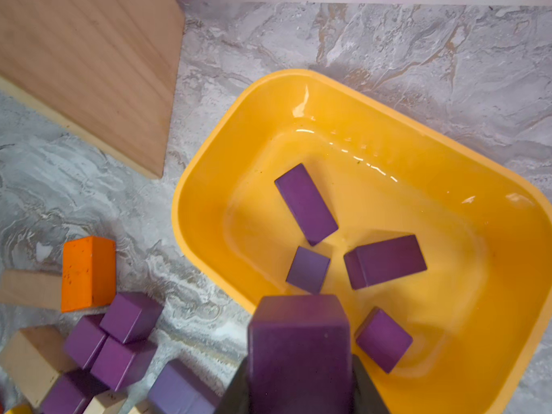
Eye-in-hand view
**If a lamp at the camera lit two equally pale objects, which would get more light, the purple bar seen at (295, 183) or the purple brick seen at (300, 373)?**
The purple brick

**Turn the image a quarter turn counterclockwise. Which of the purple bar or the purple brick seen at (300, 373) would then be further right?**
The purple brick

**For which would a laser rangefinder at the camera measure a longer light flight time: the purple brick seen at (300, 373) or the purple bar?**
The purple bar

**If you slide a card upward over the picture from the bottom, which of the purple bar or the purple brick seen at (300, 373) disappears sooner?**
The purple brick

